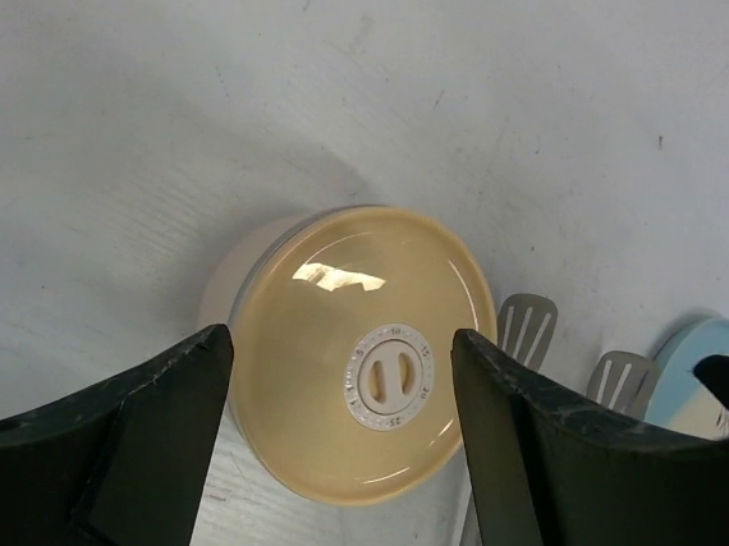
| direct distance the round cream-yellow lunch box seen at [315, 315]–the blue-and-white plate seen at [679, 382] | 14.8in |
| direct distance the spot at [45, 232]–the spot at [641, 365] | 14.2in |
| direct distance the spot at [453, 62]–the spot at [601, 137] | 5.5in |
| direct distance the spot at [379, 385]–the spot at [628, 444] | 5.5in |
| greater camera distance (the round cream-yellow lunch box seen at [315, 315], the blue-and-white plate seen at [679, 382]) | the blue-and-white plate |
